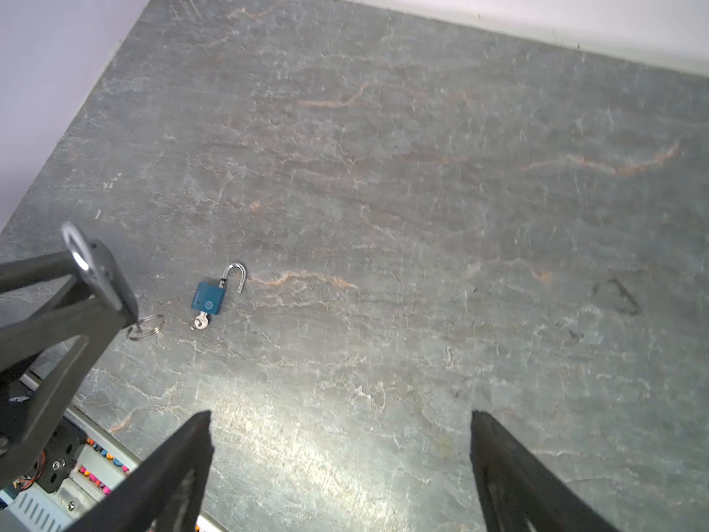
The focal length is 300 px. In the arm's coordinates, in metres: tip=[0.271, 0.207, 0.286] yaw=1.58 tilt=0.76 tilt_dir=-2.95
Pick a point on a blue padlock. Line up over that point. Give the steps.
Blue padlock: pixel (208, 296)
Where the gripper would land: (377, 371)
Error right in the image ≈ -0.221 m
Error up in the image ≈ 0.088 m
Image right, in the arm's axes = (cos(yaw), sin(yaw)) = (cos(1.58), sin(1.58)) = (-0.009, 1.000)
Image up, in the arm's axes = (-sin(yaw), cos(yaw)) = (-1.000, -0.009)
Move = error right * image right + error up * image up = -0.221 * (-0.009, 1.000) + 0.088 * (-1.000, -0.009) = (-0.086, -0.222) m
New position = tip + move = (0.271, 0.207) + (-0.086, -0.222) = (0.185, -0.015) m
Length of the move = sqrt((-0.086)^2 + (-0.222)^2) = 0.238 m
Already lined up (within 0.02 m)? 0.238 >= 0.02, so no
